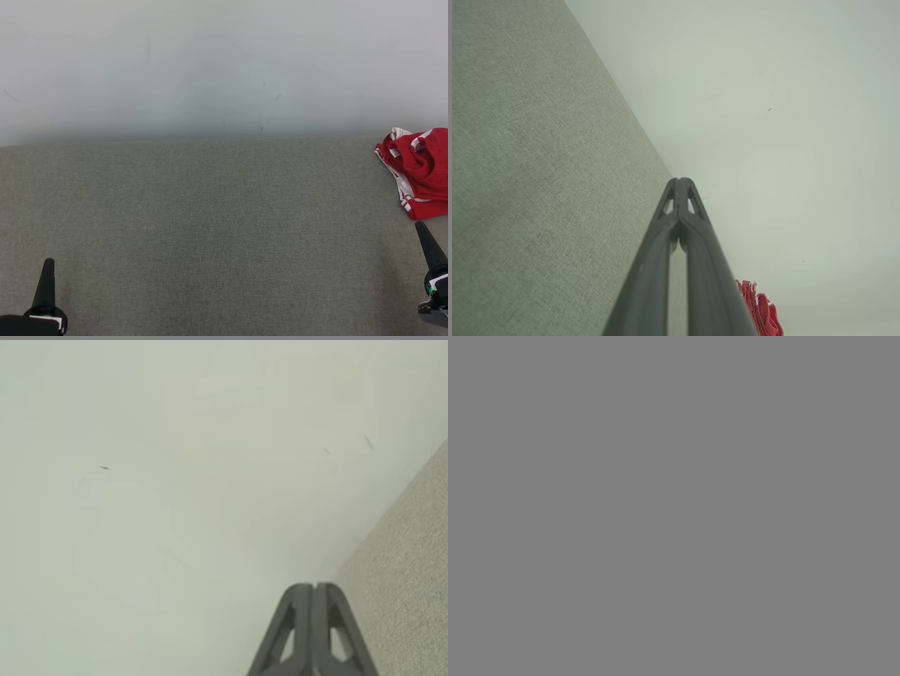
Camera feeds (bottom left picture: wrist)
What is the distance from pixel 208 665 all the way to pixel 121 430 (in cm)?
38.9

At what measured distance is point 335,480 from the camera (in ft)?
1.835

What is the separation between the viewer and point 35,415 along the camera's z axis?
1.902 ft

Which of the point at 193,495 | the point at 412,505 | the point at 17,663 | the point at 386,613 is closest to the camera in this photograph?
the point at 386,613

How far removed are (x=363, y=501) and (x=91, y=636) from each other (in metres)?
0.456

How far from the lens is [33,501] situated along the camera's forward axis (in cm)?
64.5

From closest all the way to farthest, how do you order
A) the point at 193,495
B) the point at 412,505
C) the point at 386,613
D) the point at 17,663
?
the point at 386,613
the point at 412,505
the point at 193,495
the point at 17,663

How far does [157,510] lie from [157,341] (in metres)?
0.199

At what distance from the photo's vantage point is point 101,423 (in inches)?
22.58

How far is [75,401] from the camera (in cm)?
56.4

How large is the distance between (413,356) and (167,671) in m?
0.584

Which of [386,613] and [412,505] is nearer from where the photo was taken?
[386,613]

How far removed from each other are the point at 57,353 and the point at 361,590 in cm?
38.0

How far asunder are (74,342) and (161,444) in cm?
12.8

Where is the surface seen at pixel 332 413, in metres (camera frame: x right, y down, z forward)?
(0.114, -0.100, 0.519)

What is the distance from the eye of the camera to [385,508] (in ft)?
1.855

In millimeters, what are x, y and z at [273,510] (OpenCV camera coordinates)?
(60, 5, 596)

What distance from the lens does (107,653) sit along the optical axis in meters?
0.784

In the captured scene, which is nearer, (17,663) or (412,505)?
(412,505)

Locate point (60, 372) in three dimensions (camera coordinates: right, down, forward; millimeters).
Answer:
(-161, -135, 548)

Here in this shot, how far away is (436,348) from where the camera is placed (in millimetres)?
462

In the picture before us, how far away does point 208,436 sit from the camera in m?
0.559

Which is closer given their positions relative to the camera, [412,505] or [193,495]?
[412,505]
